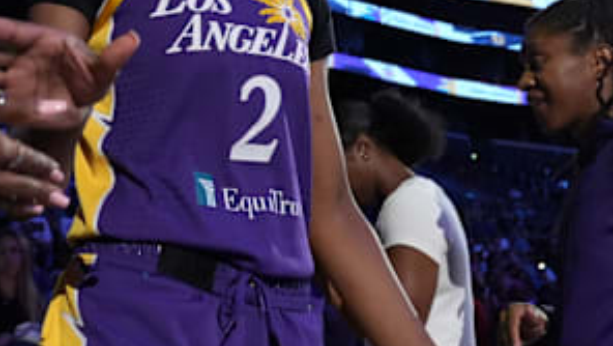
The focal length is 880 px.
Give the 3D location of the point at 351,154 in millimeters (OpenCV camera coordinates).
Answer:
(204, -93, 4289)

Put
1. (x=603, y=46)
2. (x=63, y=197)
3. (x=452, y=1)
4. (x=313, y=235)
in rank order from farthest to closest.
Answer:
(x=452, y=1), (x=603, y=46), (x=313, y=235), (x=63, y=197)

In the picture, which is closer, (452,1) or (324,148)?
(324,148)

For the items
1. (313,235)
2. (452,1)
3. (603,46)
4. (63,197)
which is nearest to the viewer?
(63,197)

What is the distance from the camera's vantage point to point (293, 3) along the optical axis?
2177 millimetres

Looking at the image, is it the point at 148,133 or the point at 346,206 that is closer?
the point at 148,133

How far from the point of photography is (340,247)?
2155 mm

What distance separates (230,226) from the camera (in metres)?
1.80

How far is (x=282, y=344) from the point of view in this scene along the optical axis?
5.94 ft

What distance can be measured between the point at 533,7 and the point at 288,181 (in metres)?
32.3

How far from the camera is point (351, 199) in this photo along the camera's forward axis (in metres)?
2.24

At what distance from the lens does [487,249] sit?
21.1 m

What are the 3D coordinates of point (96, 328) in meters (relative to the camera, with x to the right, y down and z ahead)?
(-0.41, 0.30, 1.70)

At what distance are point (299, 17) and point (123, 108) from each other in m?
0.54

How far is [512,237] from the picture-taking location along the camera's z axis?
22970 millimetres

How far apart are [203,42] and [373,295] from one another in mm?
700

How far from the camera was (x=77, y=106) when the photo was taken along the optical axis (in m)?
1.18

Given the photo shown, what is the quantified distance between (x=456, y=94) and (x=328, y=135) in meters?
30.3

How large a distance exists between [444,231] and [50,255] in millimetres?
6479

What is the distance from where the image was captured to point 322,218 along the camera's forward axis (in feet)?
7.15

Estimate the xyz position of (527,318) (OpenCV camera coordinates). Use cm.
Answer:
(73, 48, 314)

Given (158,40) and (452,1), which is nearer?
(158,40)

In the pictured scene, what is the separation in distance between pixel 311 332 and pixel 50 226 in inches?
346
